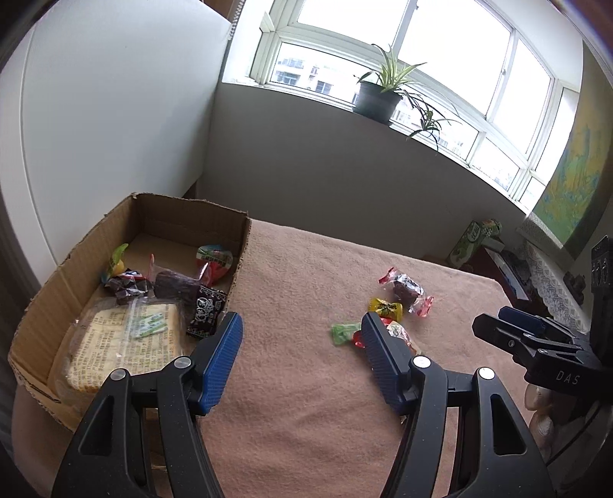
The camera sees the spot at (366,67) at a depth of 107 centimetres.
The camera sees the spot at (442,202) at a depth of 81 centimetres.
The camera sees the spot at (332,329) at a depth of 25 centimetres.
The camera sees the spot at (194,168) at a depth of 63 centimetres.
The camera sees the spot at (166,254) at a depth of 26 centimetres.
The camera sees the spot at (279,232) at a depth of 36 centimetres.
